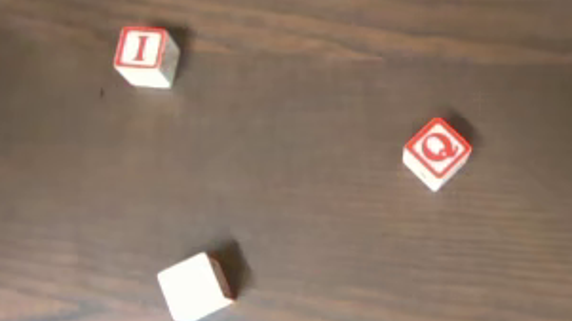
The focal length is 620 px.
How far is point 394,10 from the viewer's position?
42.8 cm

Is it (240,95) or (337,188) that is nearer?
(337,188)

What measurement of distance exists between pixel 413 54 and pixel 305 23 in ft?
0.261

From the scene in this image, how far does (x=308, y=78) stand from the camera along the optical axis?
42.3cm

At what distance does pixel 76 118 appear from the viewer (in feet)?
1.447

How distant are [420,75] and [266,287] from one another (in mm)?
173

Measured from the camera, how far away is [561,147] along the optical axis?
1.259ft

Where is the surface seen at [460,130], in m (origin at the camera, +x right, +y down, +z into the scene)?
(0.116, -0.020, 0.397)

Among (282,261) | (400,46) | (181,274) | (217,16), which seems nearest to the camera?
(181,274)

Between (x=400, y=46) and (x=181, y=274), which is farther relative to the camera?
(x=400, y=46)

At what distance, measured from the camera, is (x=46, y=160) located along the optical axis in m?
0.435

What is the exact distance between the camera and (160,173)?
0.420m

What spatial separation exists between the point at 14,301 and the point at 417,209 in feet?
0.864

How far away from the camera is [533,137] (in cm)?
38.8

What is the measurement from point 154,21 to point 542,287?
319mm

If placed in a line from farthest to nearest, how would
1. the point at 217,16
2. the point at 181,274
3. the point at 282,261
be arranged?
1. the point at 217,16
2. the point at 282,261
3. the point at 181,274

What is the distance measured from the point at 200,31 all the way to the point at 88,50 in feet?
0.268

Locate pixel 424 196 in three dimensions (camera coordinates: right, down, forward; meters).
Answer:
(0.089, 0.023, 0.389)

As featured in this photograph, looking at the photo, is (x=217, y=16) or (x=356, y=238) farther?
(x=217, y=16)

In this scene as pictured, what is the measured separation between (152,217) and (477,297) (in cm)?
21.3

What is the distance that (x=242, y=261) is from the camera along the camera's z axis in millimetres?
396

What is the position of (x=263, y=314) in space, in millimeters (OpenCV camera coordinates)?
(-13, 95, 384)

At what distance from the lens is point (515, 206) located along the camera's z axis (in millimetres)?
378
